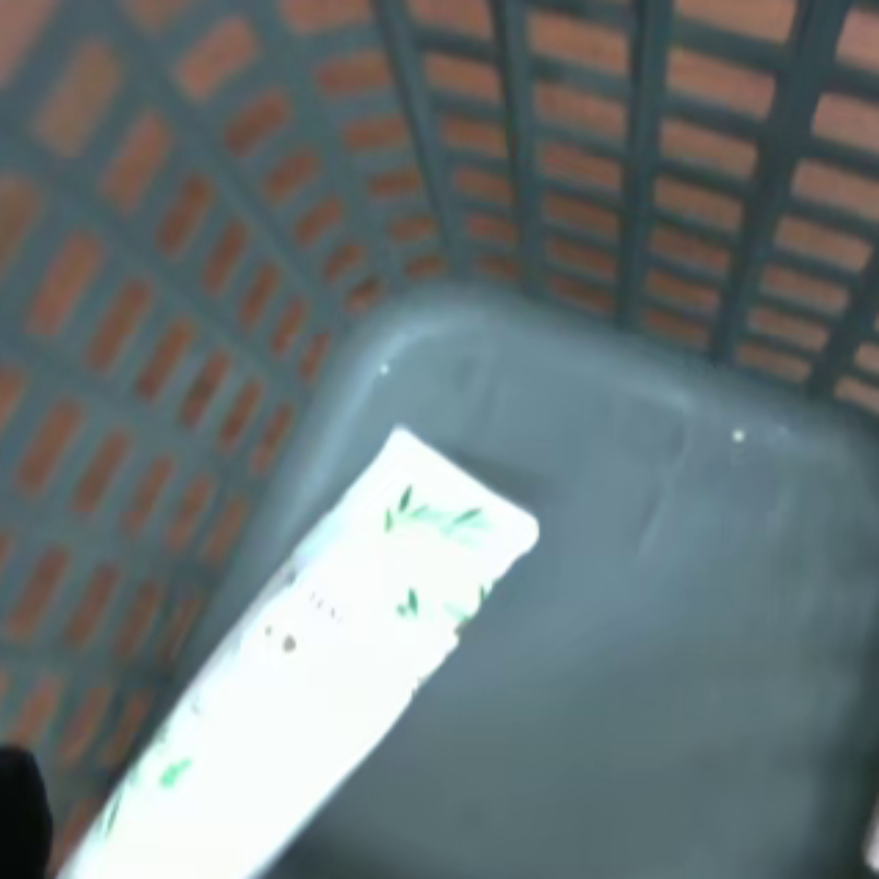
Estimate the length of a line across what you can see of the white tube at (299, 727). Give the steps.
Physical span ~ 5.9 cm
Opposite edges: (211, 659), (353, 770)
Span in the image = sqrt((353 - 211)**2 + (770 - 659)**2) = 180 px
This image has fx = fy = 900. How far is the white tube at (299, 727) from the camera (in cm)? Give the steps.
Depth = focal length * physical span / span in the image = 900 * 5.9 / 180 = 29.5 cm
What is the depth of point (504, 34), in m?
0.21
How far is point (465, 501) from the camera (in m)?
0.31
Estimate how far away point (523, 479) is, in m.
0.33
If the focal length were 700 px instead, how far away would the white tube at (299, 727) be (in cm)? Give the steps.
Depth = focal length * physical span / span in the image = 700 * 5.9 / 180 = 22.9 cm
